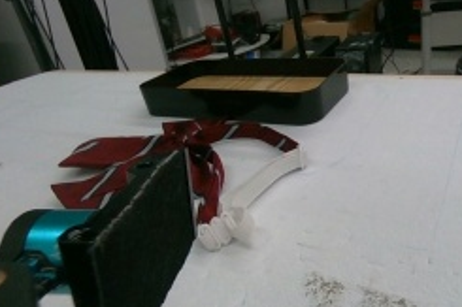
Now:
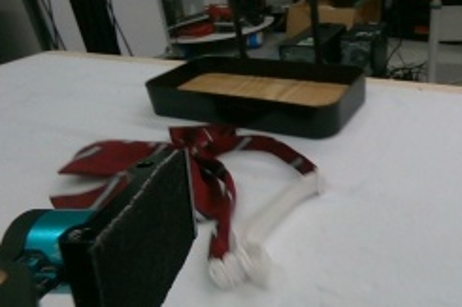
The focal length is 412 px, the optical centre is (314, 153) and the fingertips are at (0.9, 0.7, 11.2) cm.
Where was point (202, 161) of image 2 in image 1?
[192, 146]
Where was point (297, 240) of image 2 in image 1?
[280, 206]
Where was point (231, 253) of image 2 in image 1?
[216, 217]
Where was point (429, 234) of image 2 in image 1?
[402, 195]
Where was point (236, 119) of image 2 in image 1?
[225, 113]
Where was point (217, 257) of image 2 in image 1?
[205, 221]
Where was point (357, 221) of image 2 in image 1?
[336, 188]
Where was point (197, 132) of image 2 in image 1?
[188, 125]
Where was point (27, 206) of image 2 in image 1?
[29, 202]
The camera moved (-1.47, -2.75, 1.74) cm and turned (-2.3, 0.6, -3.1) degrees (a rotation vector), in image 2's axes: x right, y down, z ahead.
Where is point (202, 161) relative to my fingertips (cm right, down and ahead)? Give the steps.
Match in image 1: (192, 146)
Lens distortion: small
With the camera's turn undone = (192, 146) rotated by (2.3, -0.6, 3.1) degrees = (188, 123)
Disparity in y = 123 - 161 = -38 px
Pixels from centre = 123 - 153 = -30 px
Depth = (focal length × move down - pixels from centre × move ahead) / disparity = (412 × (-2.75) - (-30) × 1.74) / (-38) = (-1133 - (-52.2)) / (-38) = -1080.8 / (-38) = 28.4 cm
Right of the camera = (x - centre x) × depth / focal length = (202 - 314) × 28.4 / 412 = -7.7 cm
Down from the camera = (y - centre y) × depth / focal length = (161 - 153) × 28.4 / 412 = 0.6 cm
Offset = (right, down, depth) - fingertips = (-7.7, 0.6, 28.4) - (0.9, 0.7, 11.2) = (-8.6, -0.1, 17.2) cm
Would closing now pinch that exact spot? no
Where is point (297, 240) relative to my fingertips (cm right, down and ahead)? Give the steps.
Match in image 1: (280, 206)
Lens distortion: small
With the camera's turn undone = (280, 206) rotated by (2.3, -0.6, 3.1) degrees = (273, 187)
Disparity in y = 187 - 240 = -53 px
Pixels from centre = 187 - 153 = 34 px
Depth = (focal length × move down - pixels from centre × move ahead) / disparity = (412 × (-2.75) - 34 × 1.74) / (-53) = (-1133 - 59.16) / (-53) = -1192.16 / (-53) = 22.5 cm
Right of the camera = (x - centre x) × depth / focal length = (297 - 314) × 22.5 / 412 = -0.9 cm
Down from the camera = (y - centre y) × depth / focal length = (240 - 153) × 22.5 / 412 = 4.8 cm
Offset = (right, down, depth) - fingertips = (-0.9, 4.8, 22.5) - (0.9, 0.7, 11.2) = (-1.8, 4.1, 11.3) cm
Would closing now pinch that exact spot? no
